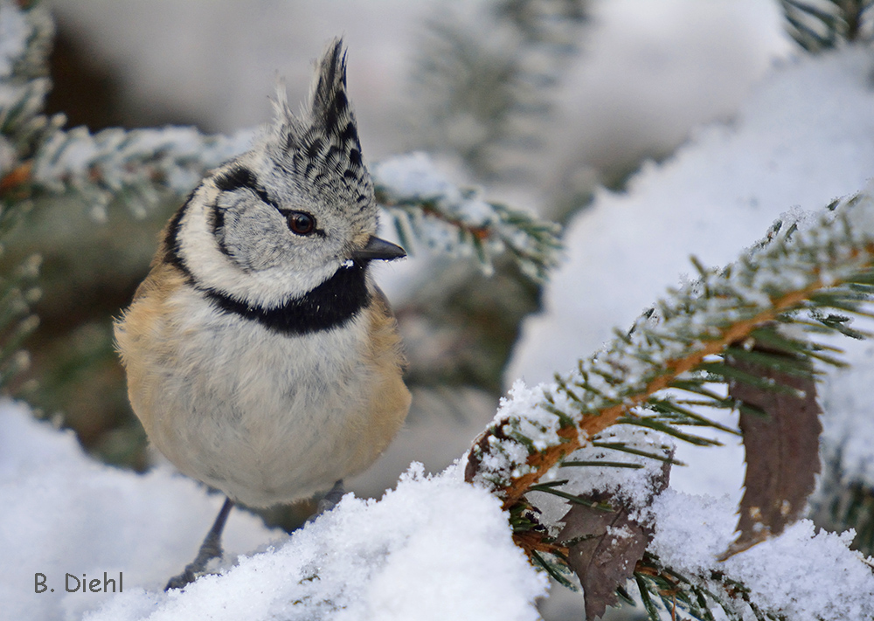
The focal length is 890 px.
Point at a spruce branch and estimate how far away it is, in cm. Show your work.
Pixel: (129, 163)
Endpoints: (31, 174), (245, 149)
Span in the image = √((245 - 31)² + (174 - 149)²) = 215 px
Real span ≈ 4.5 cm
Depth = focal length × real span / span in the image = 890 × 4.5 / 215 = 18.6 cm
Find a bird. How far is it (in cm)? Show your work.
Pixel: (271, 318)
Endpoints: (192, 580), (336, 38)
Span in the image = √((336 - 192)² + (580 - 38)²) = 561 px
Real span ≈ 11.9 cm
Depth = focal length × real span / span in the image = 890 × 11.9 / 561 = 18.9 cm
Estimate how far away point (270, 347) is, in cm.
18.1
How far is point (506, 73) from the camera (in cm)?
24.7
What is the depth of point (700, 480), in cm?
17.6
